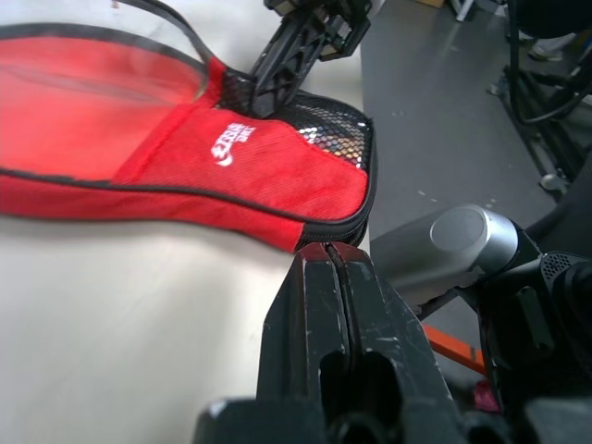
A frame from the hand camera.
What's farther from the viewpoint: the spot at pixel (461, 219) or the spot at pixel (163, 367)?
spot at pixel (461, 219)

What's the distance to the spot at pixel (438, 275) from the camera position in cm?
38.2

Depth estimate for the spot at pixel (76, 65), please. (Unit: cm)
22.0

Does the spot at pixel (321, 149) lie beyond 45 centimeters of the camera?
no

From the camera, how far is the spot at pixel (294, 201) in cm?
18.2

how far away is the spot at pixel (474, 269) from the camera in this shot
(Unit: cm)
35.8

How long would a straight line from the spot at pixel (461, 219) to the spot at pixel (163, 367) be in cm?
32.7

